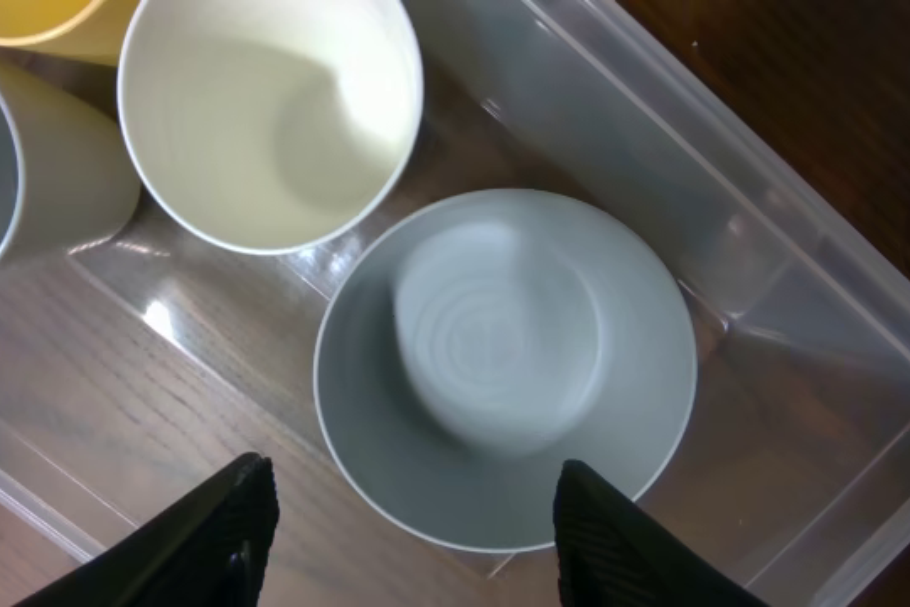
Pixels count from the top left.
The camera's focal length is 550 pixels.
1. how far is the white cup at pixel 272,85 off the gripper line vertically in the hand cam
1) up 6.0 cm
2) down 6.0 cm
1
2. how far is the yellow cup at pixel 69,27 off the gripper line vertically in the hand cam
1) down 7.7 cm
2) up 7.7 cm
2
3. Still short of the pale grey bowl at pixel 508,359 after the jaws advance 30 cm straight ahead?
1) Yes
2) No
2
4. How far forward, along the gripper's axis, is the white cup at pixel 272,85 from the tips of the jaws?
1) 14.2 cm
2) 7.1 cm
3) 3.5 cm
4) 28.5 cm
1
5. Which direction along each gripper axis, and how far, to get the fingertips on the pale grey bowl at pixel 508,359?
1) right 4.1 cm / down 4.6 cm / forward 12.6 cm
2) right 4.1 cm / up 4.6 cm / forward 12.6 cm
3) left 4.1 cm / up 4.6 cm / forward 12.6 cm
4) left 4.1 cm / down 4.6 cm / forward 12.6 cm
1
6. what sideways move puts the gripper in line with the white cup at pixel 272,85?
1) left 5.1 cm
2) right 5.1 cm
1
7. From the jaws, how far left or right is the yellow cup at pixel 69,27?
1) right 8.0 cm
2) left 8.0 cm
2
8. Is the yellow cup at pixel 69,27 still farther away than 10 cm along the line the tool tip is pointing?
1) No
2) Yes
1
